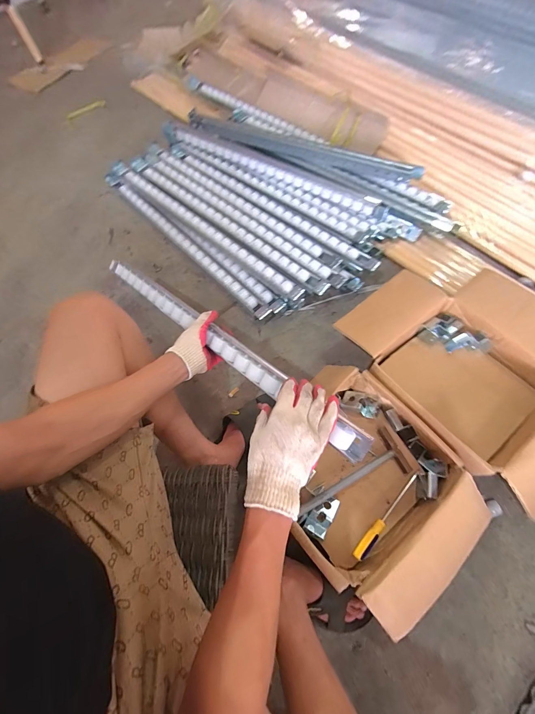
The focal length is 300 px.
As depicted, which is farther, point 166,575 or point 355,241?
point 355,241

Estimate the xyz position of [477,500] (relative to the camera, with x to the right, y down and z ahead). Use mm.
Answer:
(405, 278, 578)

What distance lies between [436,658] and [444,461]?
0.357 meters

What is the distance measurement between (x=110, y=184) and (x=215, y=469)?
121.6cm

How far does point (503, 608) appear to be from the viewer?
59.3cm

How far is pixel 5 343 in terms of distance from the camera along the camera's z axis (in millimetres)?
958

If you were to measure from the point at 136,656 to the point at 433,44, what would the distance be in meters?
2.333

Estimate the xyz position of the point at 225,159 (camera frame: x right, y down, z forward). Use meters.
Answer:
(-0.152, -0.709, 1.073)

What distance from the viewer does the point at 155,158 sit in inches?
44.77

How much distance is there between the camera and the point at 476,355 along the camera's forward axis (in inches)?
30.26

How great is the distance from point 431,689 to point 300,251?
1008 mm

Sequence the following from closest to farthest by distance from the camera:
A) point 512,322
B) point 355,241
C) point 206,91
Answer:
point 512,322 < point 355,241 < point 206,91

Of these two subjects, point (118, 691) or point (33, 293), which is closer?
point (118, 691)

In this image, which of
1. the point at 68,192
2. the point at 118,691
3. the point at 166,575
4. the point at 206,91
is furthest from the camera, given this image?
the point at 206,91

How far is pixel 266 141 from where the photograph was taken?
1.099 meters

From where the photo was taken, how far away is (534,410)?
0.698 metres

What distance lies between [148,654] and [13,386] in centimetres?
89.1

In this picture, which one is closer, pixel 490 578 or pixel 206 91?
pixel 490 578

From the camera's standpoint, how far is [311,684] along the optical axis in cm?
39.8

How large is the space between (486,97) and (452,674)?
168.1 centimetres

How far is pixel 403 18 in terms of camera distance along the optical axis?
1.310 m

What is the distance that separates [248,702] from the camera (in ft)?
0.816

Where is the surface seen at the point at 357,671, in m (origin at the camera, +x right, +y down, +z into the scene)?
(0.168, 0.585, 0.557)
